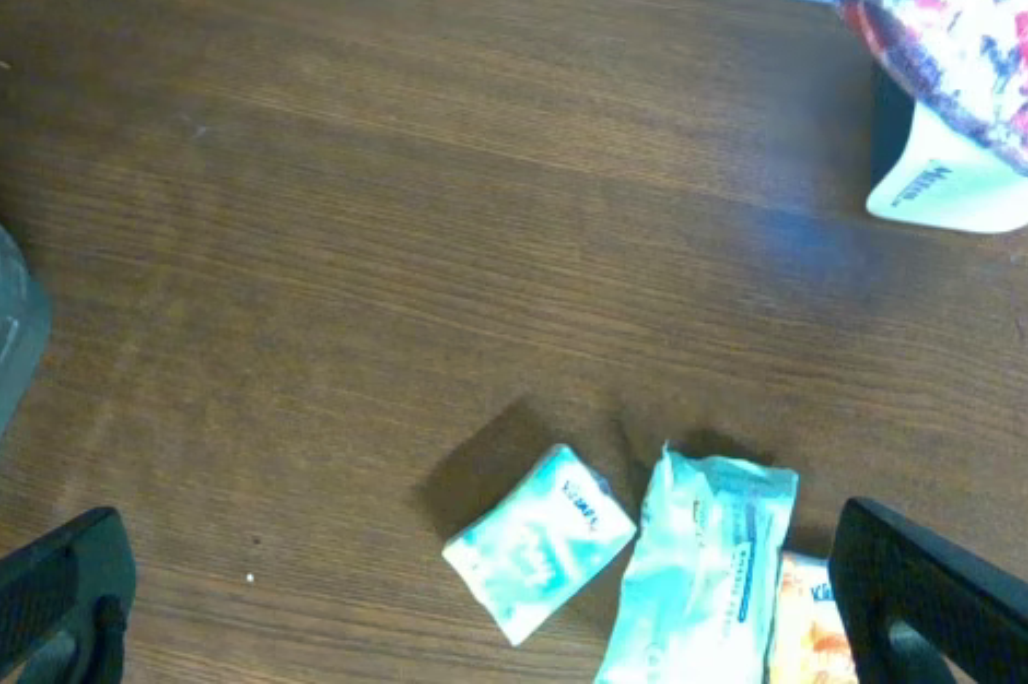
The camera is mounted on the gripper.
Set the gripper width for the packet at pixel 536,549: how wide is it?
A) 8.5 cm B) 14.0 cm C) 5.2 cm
C
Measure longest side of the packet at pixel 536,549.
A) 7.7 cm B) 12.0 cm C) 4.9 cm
A
